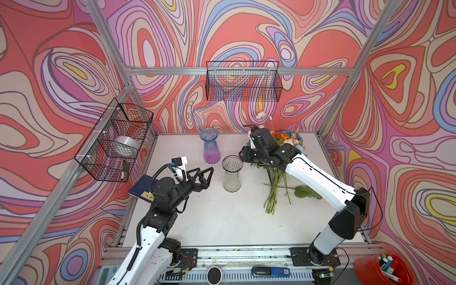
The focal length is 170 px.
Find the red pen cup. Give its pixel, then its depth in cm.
(384, 268), 66.6 cm
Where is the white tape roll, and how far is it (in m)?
(126, 146), 0.713 m
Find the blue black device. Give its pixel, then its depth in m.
(259, 271), 0.665 m
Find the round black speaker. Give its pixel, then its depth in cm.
(214, 274), 66.3 cm
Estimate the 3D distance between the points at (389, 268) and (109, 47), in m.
1.477
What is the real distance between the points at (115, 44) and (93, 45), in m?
0.110
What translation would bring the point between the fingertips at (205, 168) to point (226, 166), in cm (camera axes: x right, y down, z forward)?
8.3, 0.2, 12.3
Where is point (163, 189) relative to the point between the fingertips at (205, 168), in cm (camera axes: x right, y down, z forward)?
-10.4, 4.2, -18.7
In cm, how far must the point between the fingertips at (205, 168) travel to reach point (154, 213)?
25.1
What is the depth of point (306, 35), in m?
0.834
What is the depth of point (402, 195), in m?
0.677
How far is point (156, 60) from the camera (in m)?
0.906
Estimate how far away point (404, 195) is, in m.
0.669
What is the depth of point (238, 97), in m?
1.093
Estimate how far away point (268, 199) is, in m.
0.903
